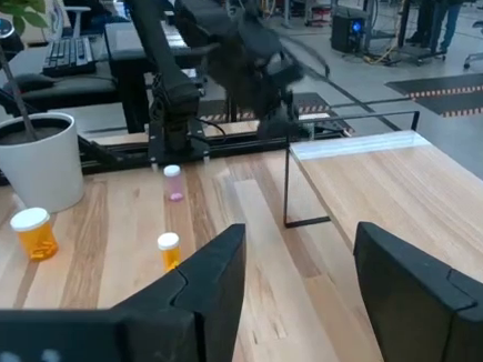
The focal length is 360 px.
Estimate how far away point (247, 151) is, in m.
0.804
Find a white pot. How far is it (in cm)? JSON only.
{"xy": [39, 164], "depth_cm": 55.5}
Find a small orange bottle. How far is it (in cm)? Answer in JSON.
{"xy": [30, 224], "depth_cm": 48.8}
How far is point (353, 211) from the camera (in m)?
0.374
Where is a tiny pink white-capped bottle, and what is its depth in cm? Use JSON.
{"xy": [172, 171], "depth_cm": 61.9}
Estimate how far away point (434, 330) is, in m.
0.065
